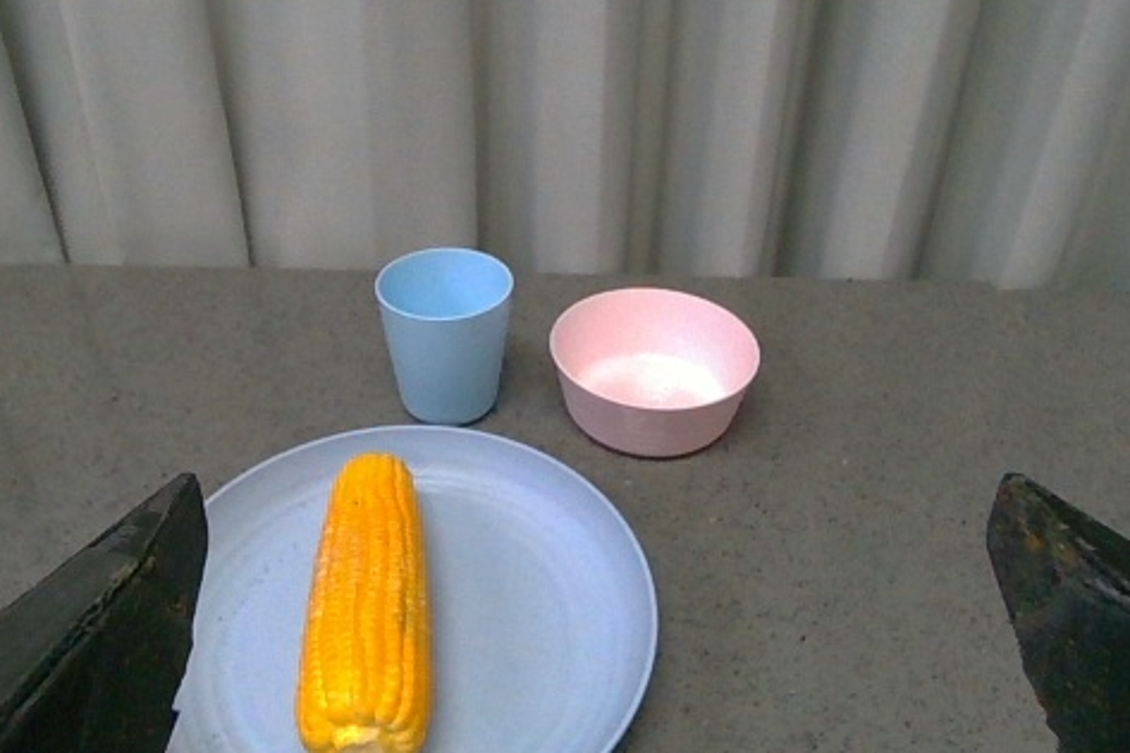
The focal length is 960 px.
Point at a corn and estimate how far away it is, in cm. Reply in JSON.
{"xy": [364, 672], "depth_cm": 35.1}
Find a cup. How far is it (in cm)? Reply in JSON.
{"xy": [443, 297], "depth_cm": 56.9}
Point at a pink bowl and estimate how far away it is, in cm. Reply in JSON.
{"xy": [655, 362], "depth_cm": 59.3}
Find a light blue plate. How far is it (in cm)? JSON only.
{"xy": [543, 608], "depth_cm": 43.1}
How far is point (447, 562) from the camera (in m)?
0.455
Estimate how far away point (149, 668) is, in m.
0.085
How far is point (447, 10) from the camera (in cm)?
61.7
